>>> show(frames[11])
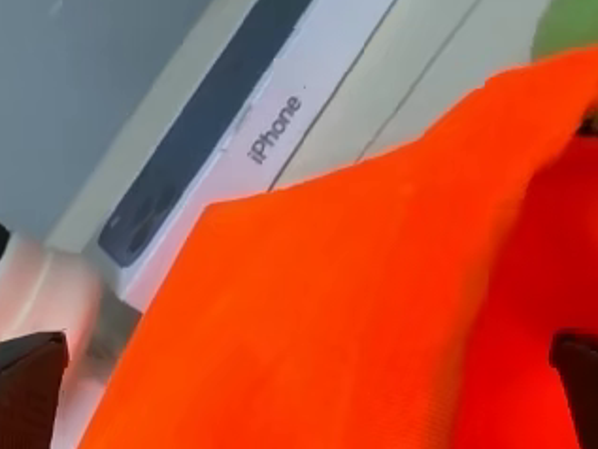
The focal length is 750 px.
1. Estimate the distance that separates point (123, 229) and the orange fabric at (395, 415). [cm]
25.5cm.
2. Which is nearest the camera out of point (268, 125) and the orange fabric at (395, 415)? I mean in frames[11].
The orange fabric at (395, 415).
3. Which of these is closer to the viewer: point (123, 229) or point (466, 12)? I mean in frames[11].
Point (466, 12).
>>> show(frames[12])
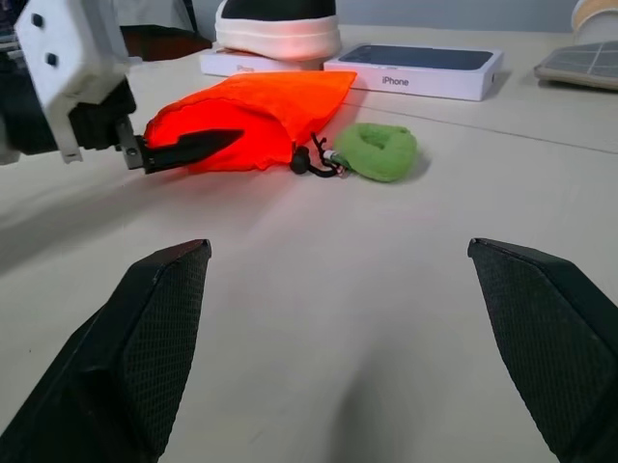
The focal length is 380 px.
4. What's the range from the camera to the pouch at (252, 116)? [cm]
27.2cm.
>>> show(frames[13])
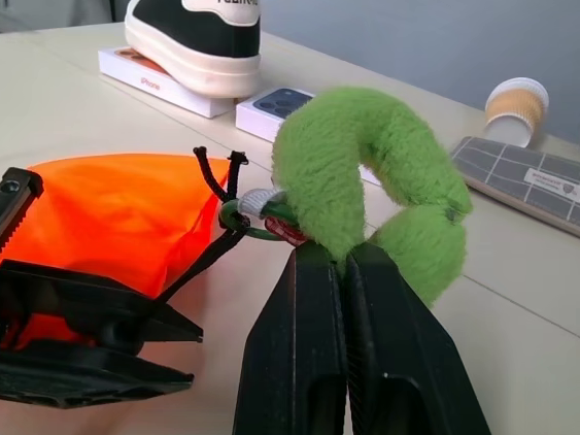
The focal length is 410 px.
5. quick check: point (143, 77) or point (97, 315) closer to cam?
Point (97, 315).
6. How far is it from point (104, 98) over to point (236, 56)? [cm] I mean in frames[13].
15.9cm.
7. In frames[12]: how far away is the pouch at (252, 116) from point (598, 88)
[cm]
33.5cm.
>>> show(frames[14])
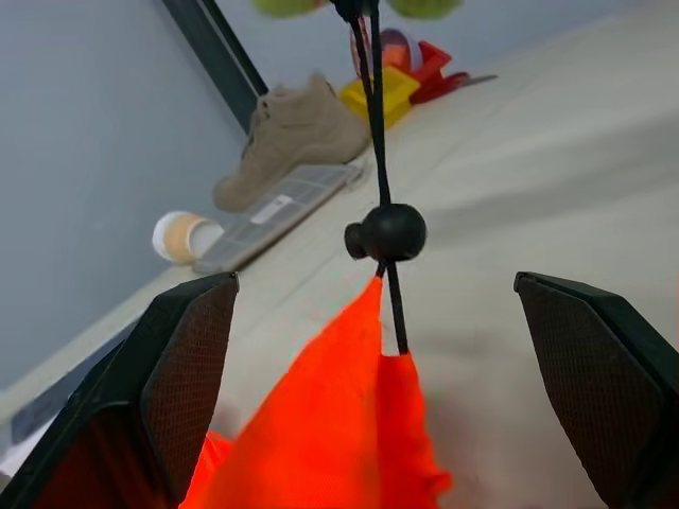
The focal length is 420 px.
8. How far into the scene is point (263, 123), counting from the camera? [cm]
59.2cm.
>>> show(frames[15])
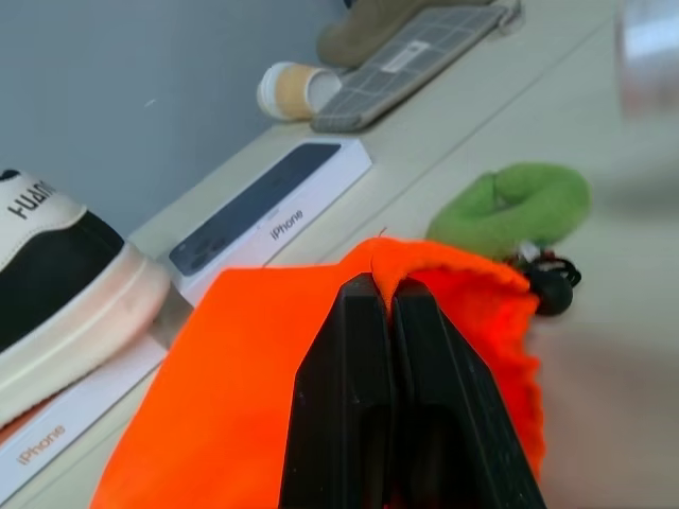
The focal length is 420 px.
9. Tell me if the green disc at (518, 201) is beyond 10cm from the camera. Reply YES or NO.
YES.
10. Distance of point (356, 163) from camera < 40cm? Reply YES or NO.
YES.
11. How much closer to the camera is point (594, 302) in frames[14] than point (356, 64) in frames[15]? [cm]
50.4cm.
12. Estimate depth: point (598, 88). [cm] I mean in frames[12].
36.1cm.
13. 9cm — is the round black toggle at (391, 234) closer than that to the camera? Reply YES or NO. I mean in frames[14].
NO.
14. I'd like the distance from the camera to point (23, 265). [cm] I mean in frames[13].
16.1cm.
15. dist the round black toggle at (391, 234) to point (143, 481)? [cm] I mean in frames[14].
7.6cm.
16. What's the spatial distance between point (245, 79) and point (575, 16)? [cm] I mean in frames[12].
42.0cm.
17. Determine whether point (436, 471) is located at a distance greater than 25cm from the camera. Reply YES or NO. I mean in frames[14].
NO.
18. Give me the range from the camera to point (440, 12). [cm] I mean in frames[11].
26.7cm.
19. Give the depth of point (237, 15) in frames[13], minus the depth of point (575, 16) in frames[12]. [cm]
-7.6cm.
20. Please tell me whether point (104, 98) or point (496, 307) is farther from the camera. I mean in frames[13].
Point (104, 98).
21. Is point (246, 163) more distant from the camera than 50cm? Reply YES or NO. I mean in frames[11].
NO.
